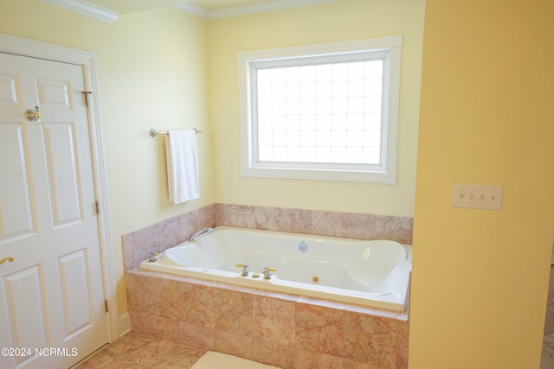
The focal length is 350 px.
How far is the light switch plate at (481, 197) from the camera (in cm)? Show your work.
Opposite edges: (452, 195), (502, 198)
Real size: about 23.1 cm
Size in pixels = sqrt((502 - 452)^2 + (198 - 195)^2) = 50 px
Distance from the camera = focal length * real size / size in pixels = 350 * 23.1 / 50 = 161.7 cm
